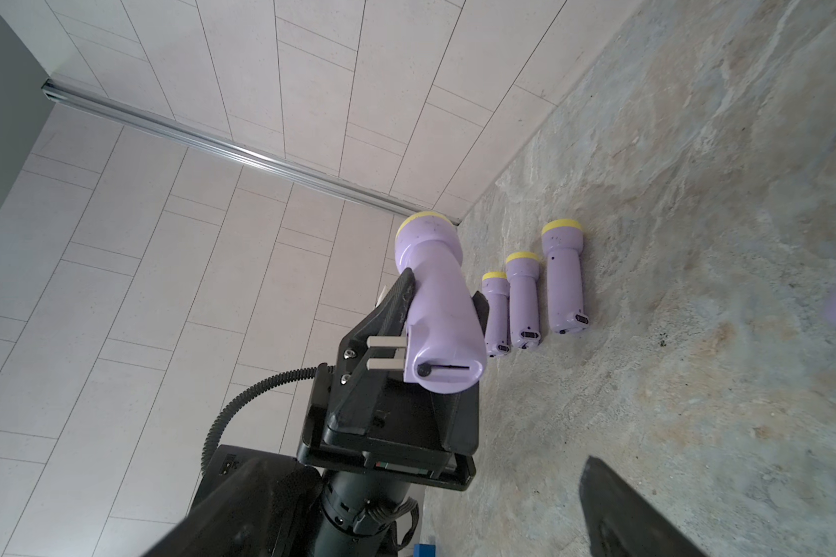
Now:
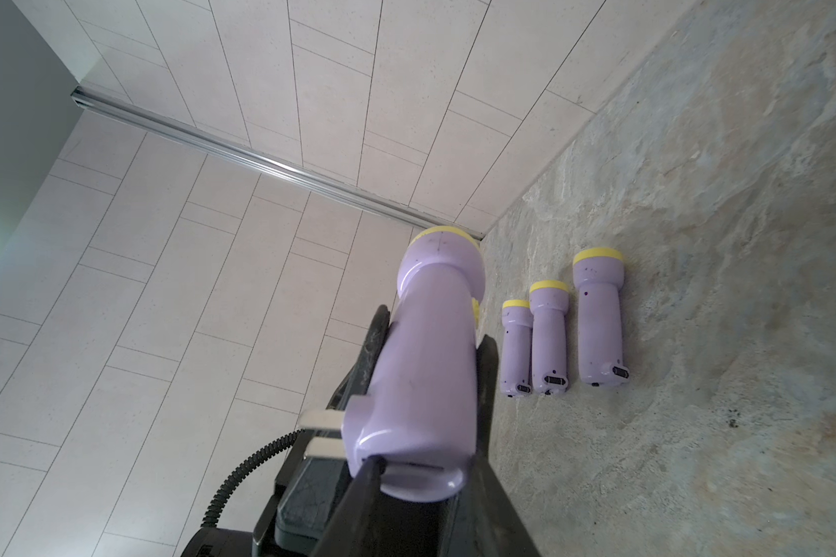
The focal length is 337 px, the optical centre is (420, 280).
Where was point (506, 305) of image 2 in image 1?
[485, 277]
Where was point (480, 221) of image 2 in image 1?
[457, 208]
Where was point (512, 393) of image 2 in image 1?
[493, 353]
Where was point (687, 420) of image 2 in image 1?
[632, 348]
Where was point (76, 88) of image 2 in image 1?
[47, 81]
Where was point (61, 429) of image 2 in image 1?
[56, 422]
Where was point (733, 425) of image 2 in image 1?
[662, 344]
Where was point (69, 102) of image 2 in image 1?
[40, 95]
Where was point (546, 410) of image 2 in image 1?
[523, 363]
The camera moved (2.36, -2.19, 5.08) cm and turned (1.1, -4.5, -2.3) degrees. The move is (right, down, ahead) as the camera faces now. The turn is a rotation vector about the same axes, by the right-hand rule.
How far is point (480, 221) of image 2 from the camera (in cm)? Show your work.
Same point in image 1: (457, 208)
Lens distortion: small
Corrected for the turn = (457, 208) rotated by (-1.1, 4.5, 2.3) degrees = (487, 216)
Parallax in x = 487 - 480 = 7 px, too small to triangulate
Depth ≈ 78.9 cm
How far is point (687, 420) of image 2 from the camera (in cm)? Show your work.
Same point in image 1: (632, 348)
Lens distortion: small, but non-square pixels can throw off triangulation
Depth ≈ 24.6 cm
